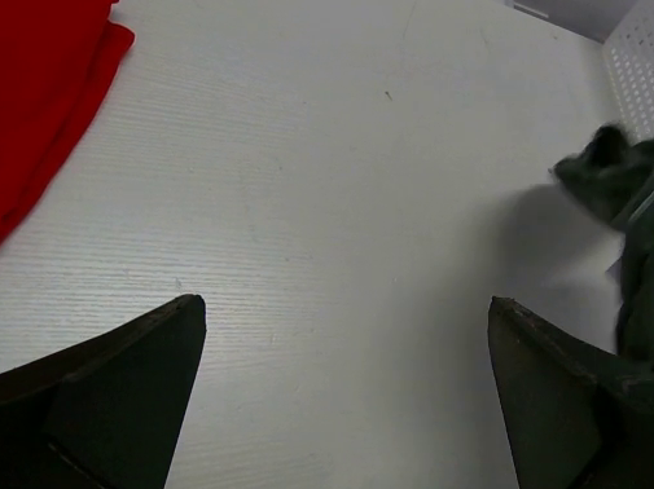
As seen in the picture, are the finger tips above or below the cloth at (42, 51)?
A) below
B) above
A
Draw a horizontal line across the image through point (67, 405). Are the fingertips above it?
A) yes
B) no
A
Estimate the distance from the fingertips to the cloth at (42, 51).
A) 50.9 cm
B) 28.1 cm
B
